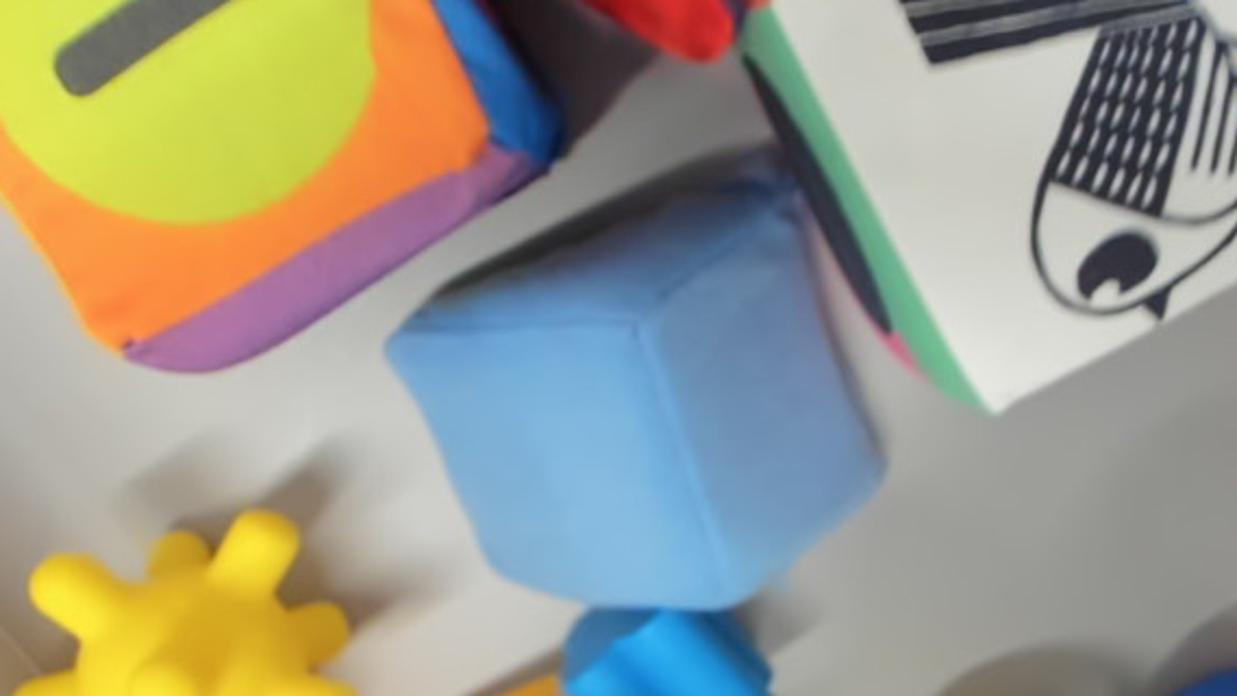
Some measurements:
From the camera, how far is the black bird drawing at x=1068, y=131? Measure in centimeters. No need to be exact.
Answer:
The camera is 17 cm from the black bird drawing at x=1068, y=131.
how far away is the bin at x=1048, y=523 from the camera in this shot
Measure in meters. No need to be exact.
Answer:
That's 0.27 m.
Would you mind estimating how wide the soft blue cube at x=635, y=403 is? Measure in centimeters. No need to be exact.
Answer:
I'd estimate 9 cm.
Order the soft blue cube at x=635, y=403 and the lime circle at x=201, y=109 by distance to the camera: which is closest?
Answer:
The nearer one is the lime circle.
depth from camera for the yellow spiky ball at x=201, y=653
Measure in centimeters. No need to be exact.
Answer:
Close to 23 cm.
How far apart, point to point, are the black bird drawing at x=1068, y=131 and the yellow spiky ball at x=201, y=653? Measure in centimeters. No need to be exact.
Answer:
It's about 19 cm.
